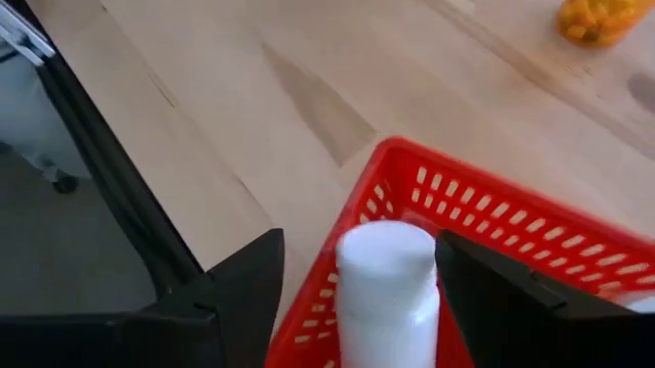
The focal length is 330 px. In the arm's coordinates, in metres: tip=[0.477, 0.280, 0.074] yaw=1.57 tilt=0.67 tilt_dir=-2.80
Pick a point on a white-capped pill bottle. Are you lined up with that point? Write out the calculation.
White-capped pill bottle: at (387, 268)
Where the gripper would land if lowered vertically: (369, 243)
Error right in the picture ≈ 0.006 m
Error up in the picture ≈ -0.008 m
Picture right, in the arm's axes = (cos(yaw), sin(yaw)) = (cos(1.57), sin(1.57)) = (0.001, 1.000)
Picture up, in the arm's axes = (-sin(yaw), cos(yaw)) = (-1.000, 0.001)
Move = error right × picture right + error up × picture up = 0.006 × (0.001, 1.000) + (-0.008) × (-1.000, 0.001) = (0.008, 0.006) m
Target = tip + move = (0.477, 0.280) + (0.008, 0.006) = (0.485, 0.286) m
Length of the move = √(0.008² + 0.006²) = 0.010 m
Lined up (within 0.02 m)? 0.010 < 0.02, so yes
